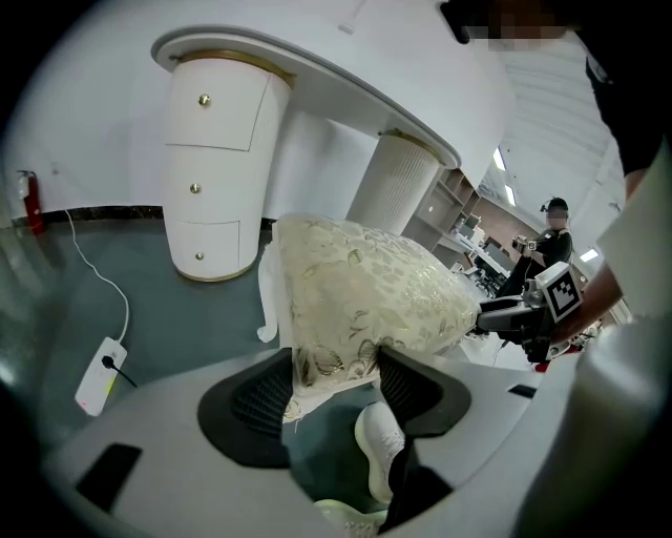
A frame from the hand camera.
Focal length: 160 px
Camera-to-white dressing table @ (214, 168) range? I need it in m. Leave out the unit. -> 0.314
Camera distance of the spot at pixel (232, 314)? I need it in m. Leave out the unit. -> 0.449
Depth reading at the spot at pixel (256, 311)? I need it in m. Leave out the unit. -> 0.496
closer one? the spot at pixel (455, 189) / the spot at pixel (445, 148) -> spot at pixel (445, 148)
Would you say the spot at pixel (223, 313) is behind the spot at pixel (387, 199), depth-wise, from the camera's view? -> no
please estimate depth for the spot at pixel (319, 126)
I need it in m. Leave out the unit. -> 0.649
